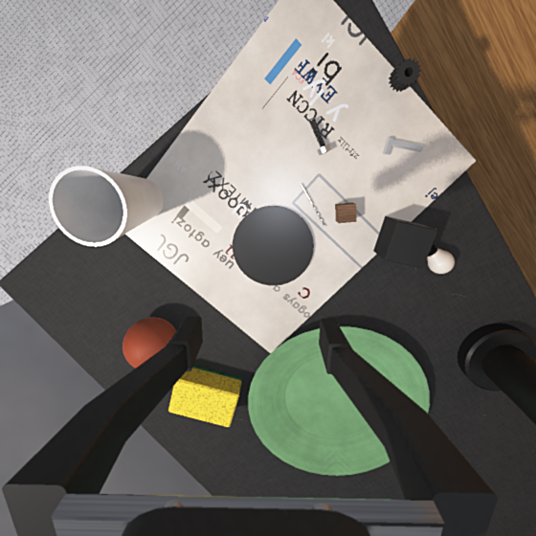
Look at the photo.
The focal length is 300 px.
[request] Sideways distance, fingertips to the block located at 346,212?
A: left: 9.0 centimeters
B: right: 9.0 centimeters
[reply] B
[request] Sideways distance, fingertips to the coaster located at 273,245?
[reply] Right: 0.9 centimeters.
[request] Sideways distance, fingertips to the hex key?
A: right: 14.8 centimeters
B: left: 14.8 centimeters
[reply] A
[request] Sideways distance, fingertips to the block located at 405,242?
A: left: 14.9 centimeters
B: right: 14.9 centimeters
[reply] B
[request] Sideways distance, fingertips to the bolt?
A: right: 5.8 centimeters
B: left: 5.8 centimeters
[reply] A
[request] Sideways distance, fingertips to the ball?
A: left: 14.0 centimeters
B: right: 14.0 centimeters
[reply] A
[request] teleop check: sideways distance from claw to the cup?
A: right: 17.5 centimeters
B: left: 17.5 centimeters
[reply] B
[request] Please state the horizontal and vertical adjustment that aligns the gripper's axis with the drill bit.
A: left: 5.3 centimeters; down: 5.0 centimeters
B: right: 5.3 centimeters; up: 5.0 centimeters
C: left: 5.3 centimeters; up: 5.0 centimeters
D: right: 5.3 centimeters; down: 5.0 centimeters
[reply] B
